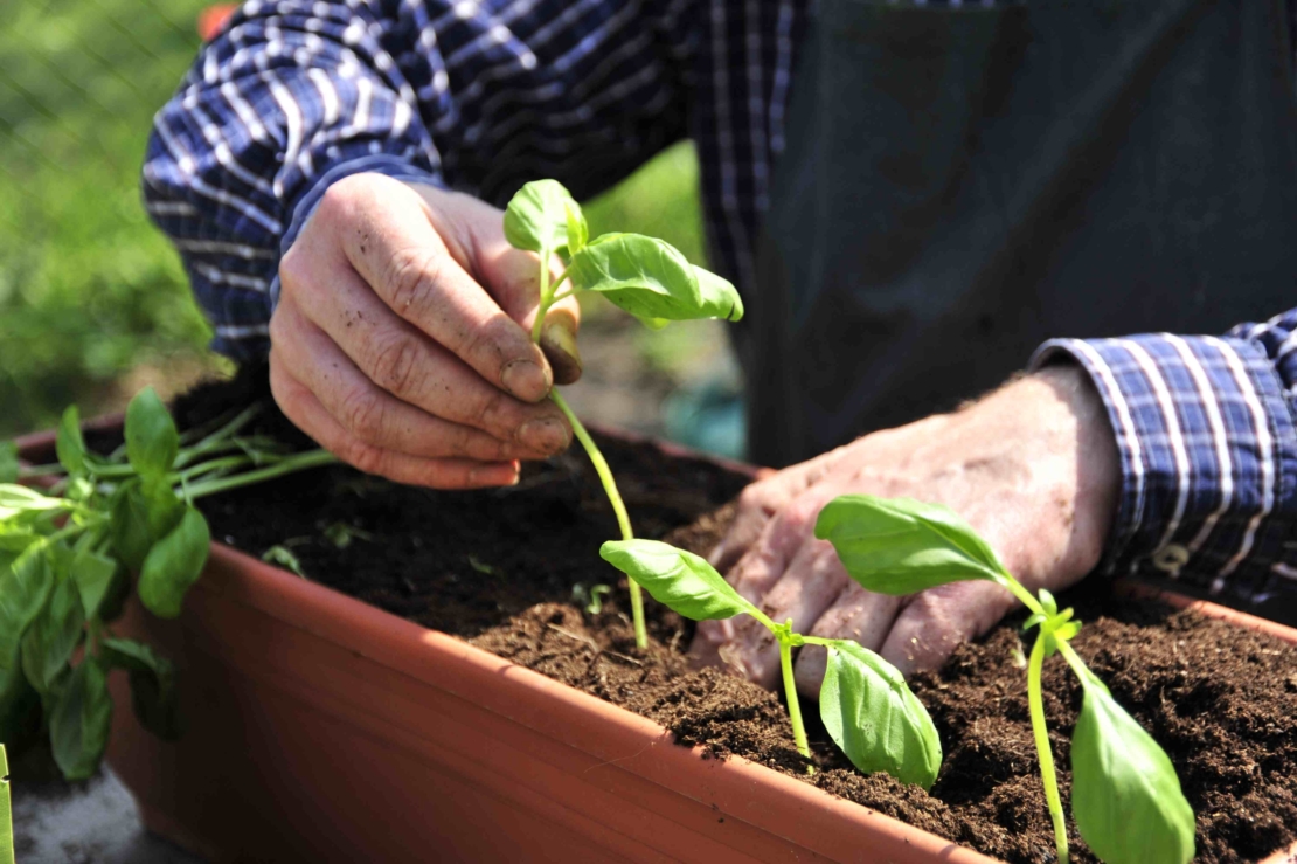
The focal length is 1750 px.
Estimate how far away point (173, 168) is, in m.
0.962
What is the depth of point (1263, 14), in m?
0.967
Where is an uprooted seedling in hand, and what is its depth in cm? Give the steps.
Location: (617, 282)
Opposite edges: (555, 180), (645, 643)
Size in pixels = sqrt((645 - 555)**2 + (643 - 180)**2) = 472 px
Actual size ~ 19.0 cm
Distance from the camera = focal length * actual size / size in pixels = 1750 * 19.0 / 472 = 70.4 cm
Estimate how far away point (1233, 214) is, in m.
0.977
